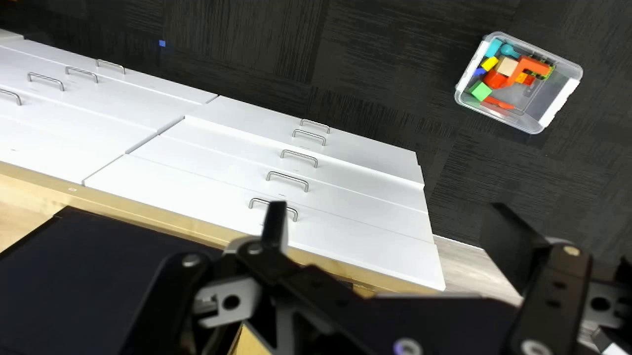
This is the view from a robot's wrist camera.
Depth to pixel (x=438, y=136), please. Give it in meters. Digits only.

1.485

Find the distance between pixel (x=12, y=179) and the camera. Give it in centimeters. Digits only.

70.9

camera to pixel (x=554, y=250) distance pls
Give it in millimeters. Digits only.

120

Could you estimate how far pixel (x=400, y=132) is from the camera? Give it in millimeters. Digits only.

1500

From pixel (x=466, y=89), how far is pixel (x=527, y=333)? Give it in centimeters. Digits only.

142.1

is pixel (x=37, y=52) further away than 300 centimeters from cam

no

